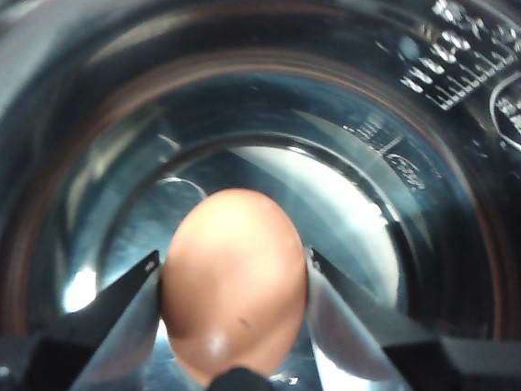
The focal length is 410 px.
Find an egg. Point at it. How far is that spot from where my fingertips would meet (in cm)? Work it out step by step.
Where the fingertips would meet: at (233, 260), depth ≈ 13.4 cm
Egg: at (233, 278), depth ≈ 10.5 cm
Forward = object depth - fingertip depth = 10.5 - 13.4 = -2.9 cm
Right of the fingertips ≈ 0.0 cm
Down from the fingertips ≈ -0.1 cm
Straight-line distance = √(forward² + right² + down²) = √((-2.9)² + 0.0² + (-0.1)²) = 2.9 cm
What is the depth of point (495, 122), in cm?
12.4
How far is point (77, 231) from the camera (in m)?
0.173
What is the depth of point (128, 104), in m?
0.153
